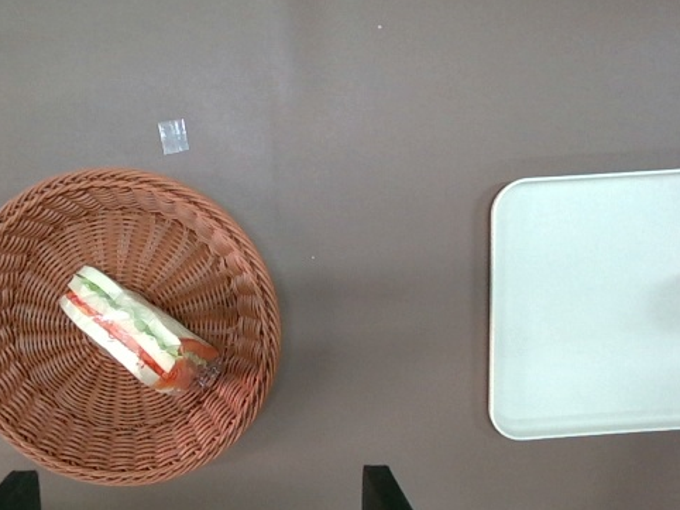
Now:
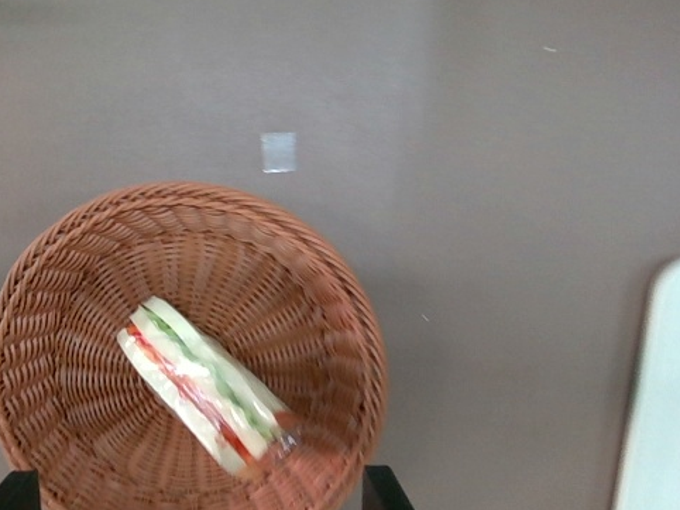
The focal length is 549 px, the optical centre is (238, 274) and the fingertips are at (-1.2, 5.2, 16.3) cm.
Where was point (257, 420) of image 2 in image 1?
[166, 344]
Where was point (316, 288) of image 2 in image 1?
[215, 242]
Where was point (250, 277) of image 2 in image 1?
[162, 241]
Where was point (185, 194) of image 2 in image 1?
[95, 177]
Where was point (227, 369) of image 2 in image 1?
[143, 311]
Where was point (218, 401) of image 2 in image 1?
[137, 335]
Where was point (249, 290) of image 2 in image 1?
[163, 251]
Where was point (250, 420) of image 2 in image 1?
[160, 344]
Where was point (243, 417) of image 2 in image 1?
[155, 342]
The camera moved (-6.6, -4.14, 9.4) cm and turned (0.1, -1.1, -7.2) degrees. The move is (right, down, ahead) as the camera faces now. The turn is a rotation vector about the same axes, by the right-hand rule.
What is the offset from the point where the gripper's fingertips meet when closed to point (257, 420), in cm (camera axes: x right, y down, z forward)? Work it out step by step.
In image 1: (166, 344)
Lens distortion: small
Without the rotation = (166, 344) rotated by (-0.1, 1.1, 7.2) degrees = (168, 336)
Shift in x = 168 - 257 = -89 px
Pixels from centre = 168 - 238 = -70 px
Depth = (focal length * move right - pixels from centre * move ahead) / shift = (549 * (-6.6) - (-70) * 9.4) / (-89) = (-3623.4 - (-658)) / (-89) = -2965.4 / (-89) = 33.3 cm
Right of the camera = (x - centre x) * depth / focal length = (257 - 238) * 33.3 / 549 = 1.2 cm
Down from the camera = (y - centre y) * depth / focal length = (420 - 274) * 33.3 / 549 = 8.9 cm
From the fingertips = (right, down, depth) - fingertips = (1.2, 8.9, 33.3) - (-1.2, 5.2, 16.3) = (2.4, 3.7, 17.0) cm
Between the fingers? no
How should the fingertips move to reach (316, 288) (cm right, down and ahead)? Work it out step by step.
In image 1: (215, 242)
Lens distortion: small
Without the rotation = (215, 242) rotated by (-0.1, 1.1, 7.2) degrees = (230, 241)
Shift in x = 230 - 316 = -86 px
Pixels from centre = 230 - 238 = -8 px
Depth = (focal length * move right - pixels from centre * move ahead) / shift = (549 * (-6.6) - (-8) * 9.4) / (-86) = (-3623.4 - (-75.2)) / (-86) = -3548.2 / (-86) = 41.3 cm
Right of the camera = (x - centre x) * depth / focal length = (316 - 238) * 41.3 / 549 = 5.9 cm
Down from the camera = (y - centre y) * depth / focal length = (288 - 274) * 41.3 / 549 = 1.1 cm
From the fingertips = (right, down, depth) - fingertips = (5.9, 1.1, 41.3) - (-1.2, 5.2, 16.3) = (7.1, -4.1, 25.0) cm
Between the fingers? no
